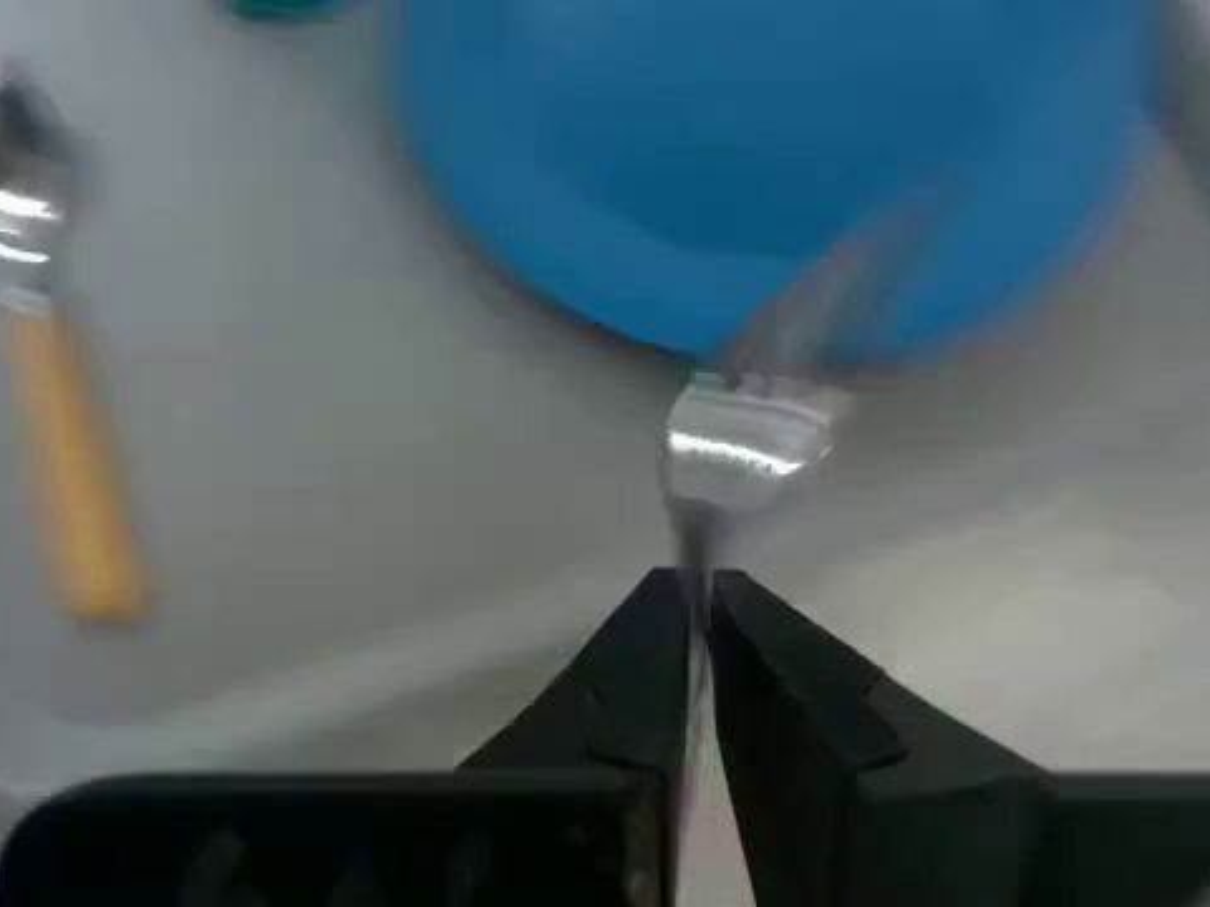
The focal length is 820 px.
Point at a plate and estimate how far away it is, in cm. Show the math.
Pixel: (780, 152)
Opposite edges: (427, 181), (1125, 181)
Size in pixels = 1125 - 427 = 698 px
Actual size: about 21.4 cm
Depth = focal length * actual size / size in pixels = 820 * 21.4 / 698 = 25.1 cm
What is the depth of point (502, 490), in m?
0.243
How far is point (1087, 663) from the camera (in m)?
0.233
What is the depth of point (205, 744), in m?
0.232
